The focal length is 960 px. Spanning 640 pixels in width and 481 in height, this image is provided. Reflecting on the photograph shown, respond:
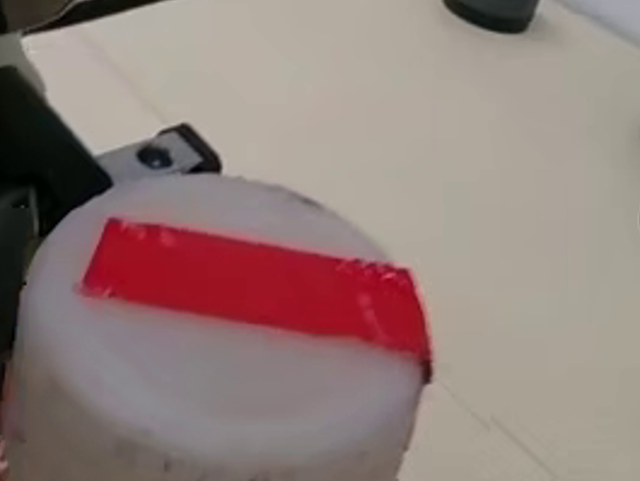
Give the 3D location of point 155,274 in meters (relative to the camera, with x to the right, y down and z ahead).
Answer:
(-0.017, 0.003, 0.097)

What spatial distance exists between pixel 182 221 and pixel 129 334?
0.056ft

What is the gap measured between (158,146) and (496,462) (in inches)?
8.01

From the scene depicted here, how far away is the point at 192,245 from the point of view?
100 mm

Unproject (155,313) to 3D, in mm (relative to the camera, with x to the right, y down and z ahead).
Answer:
(-16, 7, 94)

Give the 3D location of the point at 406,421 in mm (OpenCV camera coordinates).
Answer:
(8, 17, 96)

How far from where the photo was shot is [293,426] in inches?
3.48

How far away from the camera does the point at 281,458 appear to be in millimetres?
87

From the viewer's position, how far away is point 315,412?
3.54 inches

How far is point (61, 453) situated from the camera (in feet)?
0.300

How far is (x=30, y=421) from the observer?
93mm

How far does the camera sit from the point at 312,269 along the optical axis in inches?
3.98

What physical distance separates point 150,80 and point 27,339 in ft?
1.186

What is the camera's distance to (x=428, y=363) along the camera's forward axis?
0.100m

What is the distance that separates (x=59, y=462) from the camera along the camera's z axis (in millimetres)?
92
